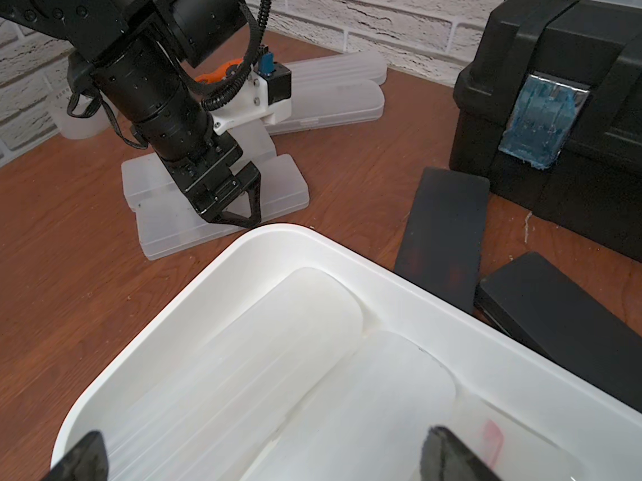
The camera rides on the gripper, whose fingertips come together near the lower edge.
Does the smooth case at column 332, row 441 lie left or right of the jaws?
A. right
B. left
A. right
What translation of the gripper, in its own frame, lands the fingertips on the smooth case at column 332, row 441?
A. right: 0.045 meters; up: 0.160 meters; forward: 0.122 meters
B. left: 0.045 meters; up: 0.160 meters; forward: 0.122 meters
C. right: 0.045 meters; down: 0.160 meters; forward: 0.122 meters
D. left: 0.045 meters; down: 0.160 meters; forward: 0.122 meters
C. right: 0.045 meters; down: 0.160 meters; forward: 0.122 meters
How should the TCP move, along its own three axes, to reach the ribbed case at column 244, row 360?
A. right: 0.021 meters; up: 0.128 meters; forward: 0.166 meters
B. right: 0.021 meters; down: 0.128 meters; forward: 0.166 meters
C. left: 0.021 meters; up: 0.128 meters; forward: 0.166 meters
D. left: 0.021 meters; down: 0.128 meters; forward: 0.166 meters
D. left: 0.021 meters; down: 0.128 meters; forward: 0.166 meters
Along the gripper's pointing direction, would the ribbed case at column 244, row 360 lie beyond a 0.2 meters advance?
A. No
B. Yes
A. No
